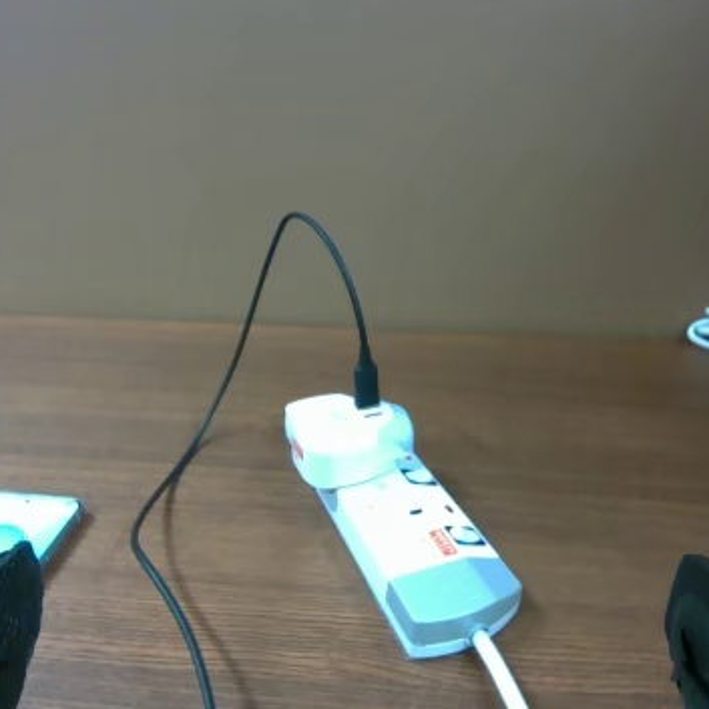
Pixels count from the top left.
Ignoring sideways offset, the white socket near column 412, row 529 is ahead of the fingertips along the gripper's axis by 202 mm.
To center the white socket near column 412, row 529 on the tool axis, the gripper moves 29 mm to the right and 161 mm down.
